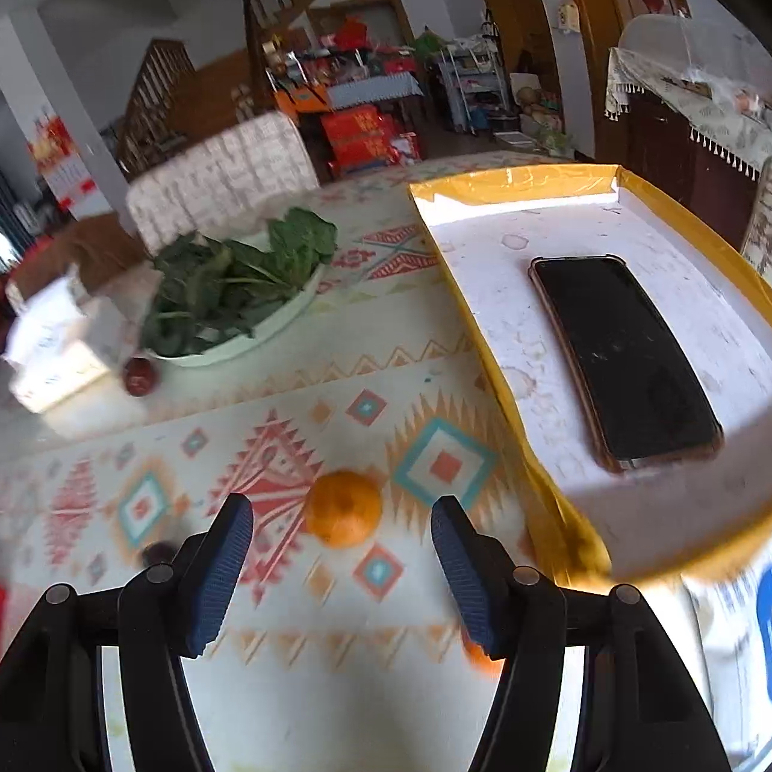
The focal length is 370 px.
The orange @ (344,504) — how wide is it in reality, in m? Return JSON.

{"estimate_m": 0.031}

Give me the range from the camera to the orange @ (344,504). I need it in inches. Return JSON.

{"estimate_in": 5.5}

